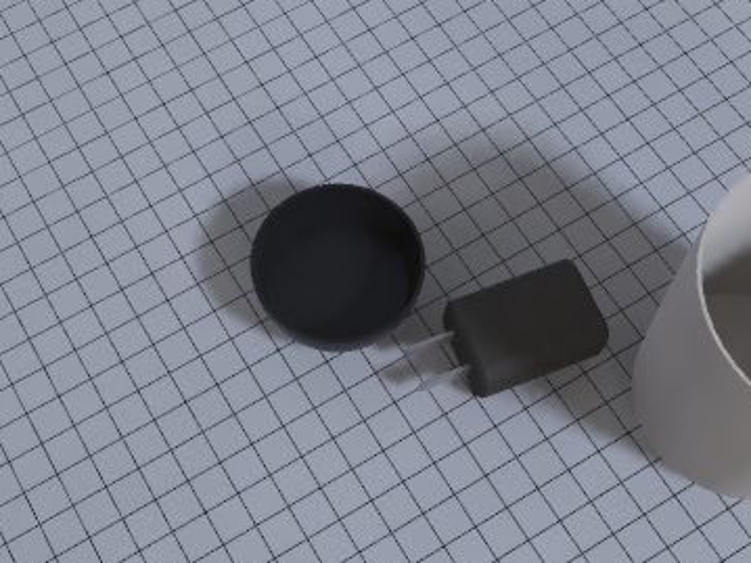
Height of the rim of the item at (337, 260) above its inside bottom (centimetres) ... 1.8
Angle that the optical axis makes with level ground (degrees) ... 66
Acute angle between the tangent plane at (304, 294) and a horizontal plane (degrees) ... 0
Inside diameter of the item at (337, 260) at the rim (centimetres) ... 5.6
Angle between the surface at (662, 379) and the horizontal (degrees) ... 86
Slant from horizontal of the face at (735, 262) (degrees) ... 85
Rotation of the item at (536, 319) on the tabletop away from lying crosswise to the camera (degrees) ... 22
